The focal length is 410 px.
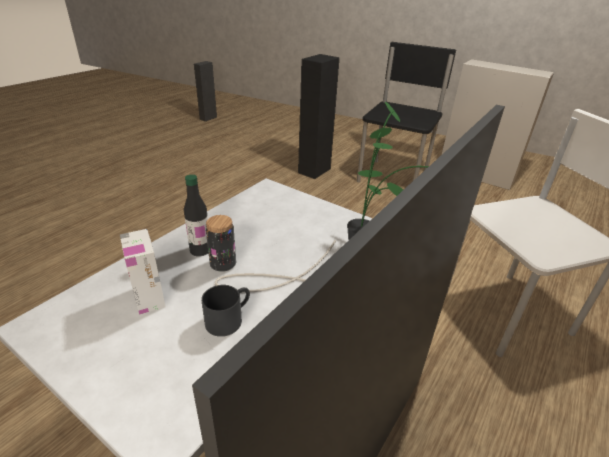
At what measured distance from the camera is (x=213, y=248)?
1.045 m

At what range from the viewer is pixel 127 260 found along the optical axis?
0.867m

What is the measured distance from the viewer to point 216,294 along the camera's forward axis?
94.3 centimetres

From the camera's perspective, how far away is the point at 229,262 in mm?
1078

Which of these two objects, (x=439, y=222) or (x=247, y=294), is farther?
(x=247, y=294)

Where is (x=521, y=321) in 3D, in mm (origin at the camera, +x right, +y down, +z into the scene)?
(959, 411, 1817)

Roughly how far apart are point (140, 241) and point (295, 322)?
626 millimetres

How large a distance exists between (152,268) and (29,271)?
1.457 meters

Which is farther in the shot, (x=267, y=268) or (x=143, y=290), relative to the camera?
(x=267, y=268)

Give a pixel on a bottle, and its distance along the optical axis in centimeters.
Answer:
(195, 218), 107.2 centimeters

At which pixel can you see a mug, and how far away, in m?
(222, 301), 0.961 m

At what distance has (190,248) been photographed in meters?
1.138

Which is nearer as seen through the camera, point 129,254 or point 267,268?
point 129,254

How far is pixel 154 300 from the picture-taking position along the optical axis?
0.952 metres

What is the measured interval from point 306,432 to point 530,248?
49.12 inches

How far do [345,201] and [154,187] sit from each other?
125.3 cm

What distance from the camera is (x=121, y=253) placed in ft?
6.922

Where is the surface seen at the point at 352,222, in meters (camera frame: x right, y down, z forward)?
(0.138, -0.017, 1.178)

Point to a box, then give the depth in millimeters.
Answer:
[142,270], 896 millimeters

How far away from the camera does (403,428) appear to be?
4.554 ft
